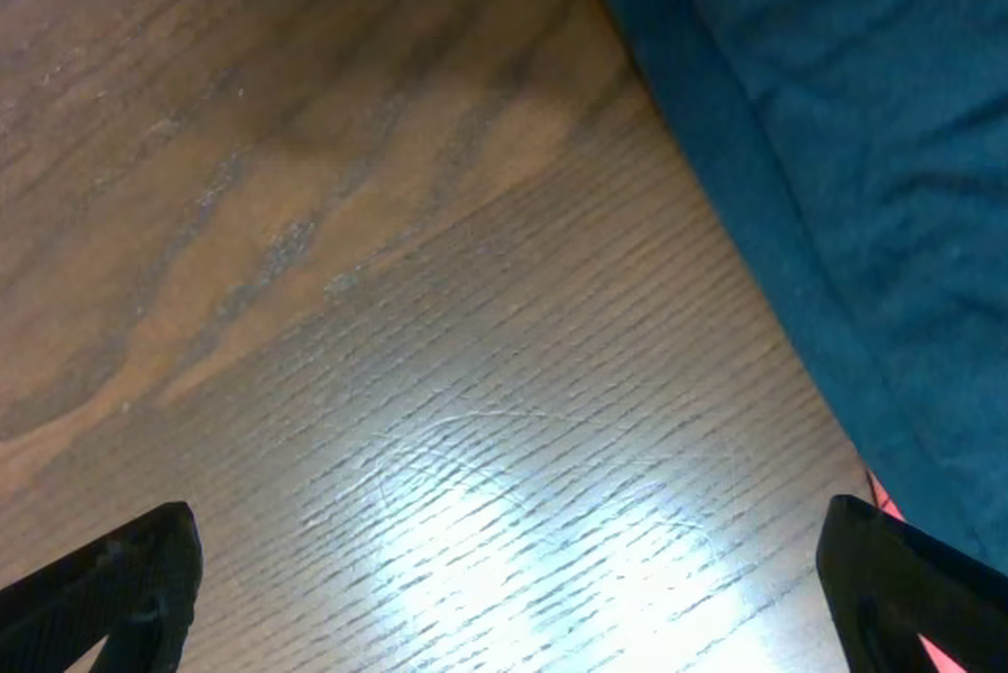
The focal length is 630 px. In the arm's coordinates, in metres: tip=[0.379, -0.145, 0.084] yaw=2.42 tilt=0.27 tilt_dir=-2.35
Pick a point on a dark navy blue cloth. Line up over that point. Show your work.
Dark navy blue cloth: at (894, 109)
Where the gripper would land: (500, 387)
Offset right in the image: about 0.100 m
Offset up in the image: about 0.079 m
Image right, in the arm's axes = (cos(yaw), sin(yaw)) = (cos(2.42), sin(2.42)) = (-0.751, 0.661)
Image up, in the arm's axes = (-sin(yaw), cos(yaw)) = (-0.661, -0.751)
Move = offset right * image right + offset up * image up = 0.100 * (-0.751, 0.661) + 0.079 * (-0.661, -0.751) = (-0.127, 0.007) m
Goal = tip + move = (0.379, -0.145) + (-0.127, 0.007) = (0.252, -0.138) m
Length of the move = sqrt((-0.127)^2 + 0.007^2) = 0.127 m
Lined up to begin with (within 0.02 m)? 0.127 >= 0.02, so no
